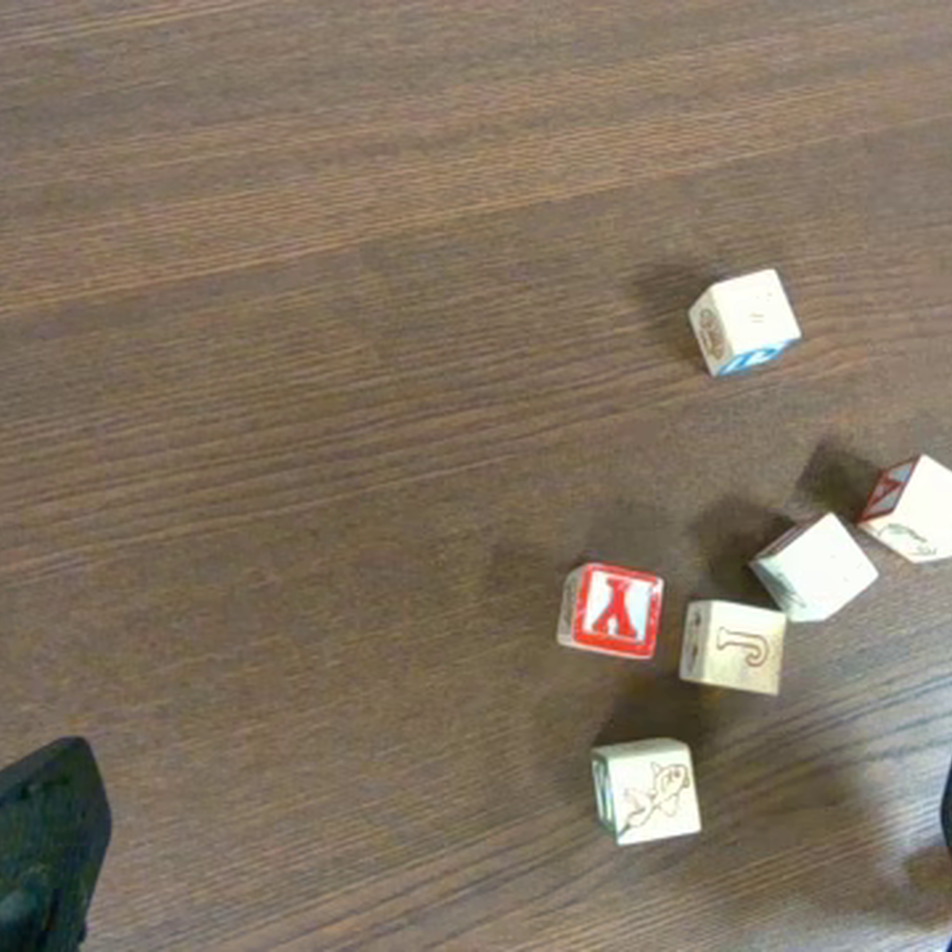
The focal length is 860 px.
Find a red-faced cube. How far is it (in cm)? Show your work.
Position in the image: (614, 596)
Opposite edges: (565, 602), (659, 618)
Size in the image = sqrt((659 - 565)**2 + (618 - 602)**2) = 95 px
Real size ~ 3.5 cm
Distance = focal length * real size / size in the image = 860 * 3.5 / 95 = 31.7 cm
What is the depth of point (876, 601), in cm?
36.1
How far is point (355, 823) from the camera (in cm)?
31.4
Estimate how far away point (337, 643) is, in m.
0.326
